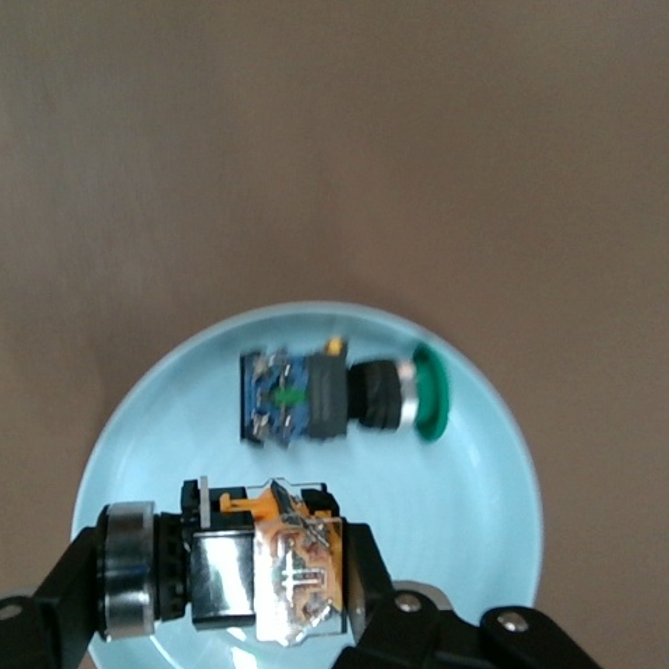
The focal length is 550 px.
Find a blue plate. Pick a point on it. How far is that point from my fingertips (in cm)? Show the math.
Where the fingertips would meet: at (227, 547), depth ≈ 16.4 cm
Blue plate: at (450, 505), depth ≈ 23.0 cm
Forward = object depth − fingertip depth = 23.0 − 16.4 = 6.6 cm
Right of the fingertips ≈ 9.1 cm
Down from the fingertips ≈ 0.7 cm
Straight-line distance = √(forward² + right² + down²) = √(6.6² + 9.1² + 0.7²) = 11.3 cm
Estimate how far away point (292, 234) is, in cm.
23.0
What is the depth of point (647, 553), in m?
0.244
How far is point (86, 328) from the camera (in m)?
0.219
